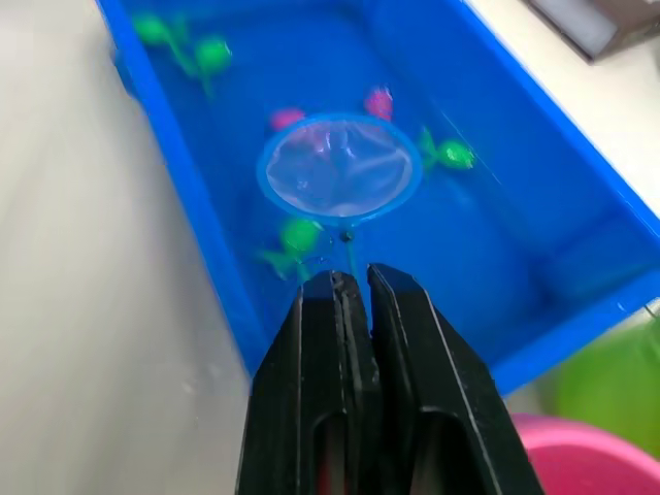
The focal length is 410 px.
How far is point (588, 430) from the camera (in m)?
0.130
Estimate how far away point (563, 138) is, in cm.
20.4
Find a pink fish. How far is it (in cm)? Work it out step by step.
Pixel: (378, 100)
Endpoints: (364, 104), (392, 104)
Apparent span = 392 − 364 = 28 px
Real span ≈ 1.9 cm
Depth = focal length × real span ÷ apparent span = 410 × 1.9 ÷ 28 = 27.8 cm
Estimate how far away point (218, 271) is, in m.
0.136
